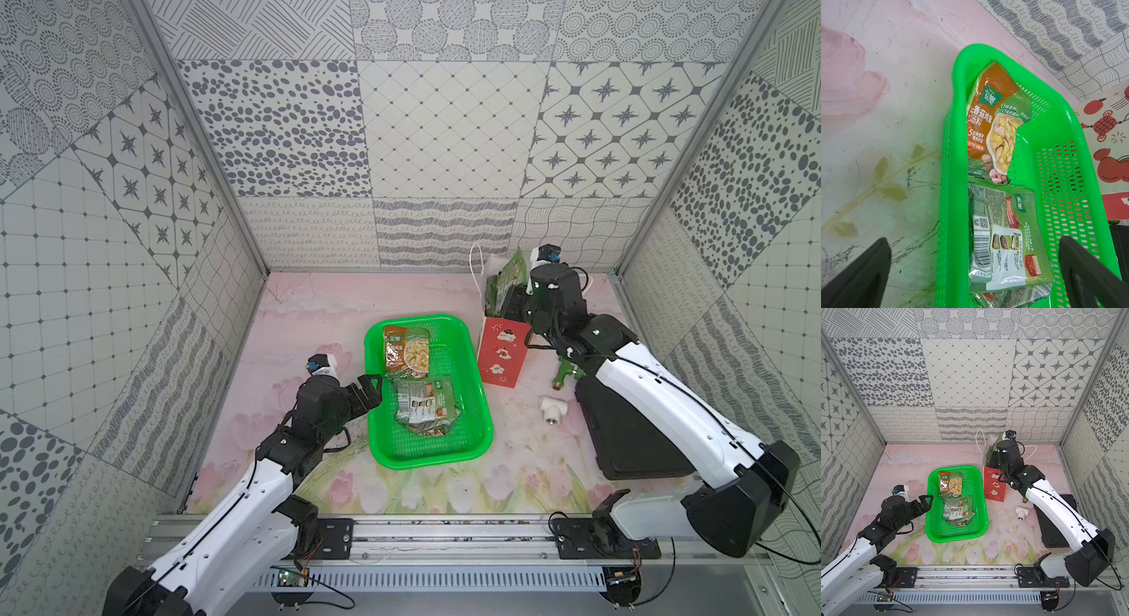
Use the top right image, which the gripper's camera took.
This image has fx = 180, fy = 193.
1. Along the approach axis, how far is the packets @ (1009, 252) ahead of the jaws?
The packets @ (1009, 252): 88 millimetres.
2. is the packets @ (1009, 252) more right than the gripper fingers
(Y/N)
Y.
